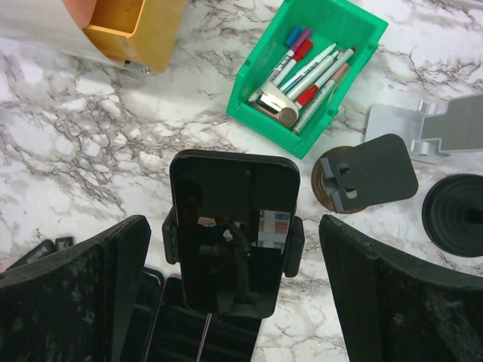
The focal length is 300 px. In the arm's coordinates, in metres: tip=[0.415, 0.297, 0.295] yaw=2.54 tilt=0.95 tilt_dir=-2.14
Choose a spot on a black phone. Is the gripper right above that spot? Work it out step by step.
Black phone: at (235, 199)
Going straight down, the gripper lands at: (236, 220)
Error right in the picture ≈ 0.001 m
Error up in the picture ≈ 0.011 m
Picture right, in the arm's axes = (cos(yaw), sin(yaw)) = (cos(2.54), sin(2.54)) = (-0.824, 0.566)
Picture up, in the arm's axes = (-sin(yaw), cos(yaw)) = (-0.566, -0.824)
Move = error right × picture right + error up × picture up = 0.001 × (-0.824, 0.566) + 0.011 × (-0.566, -0.824) = (-0.007, -0.008) m
Target = tip + move = (0.415, 0.297) + (-0.007, -0.008) = (0.408, 0.289) m
Distance to move = √((-0.007)² + (-0.008)²) = 0.011 m
Lined up (within 0.02 m)? 0.011 < 0.02, so yes
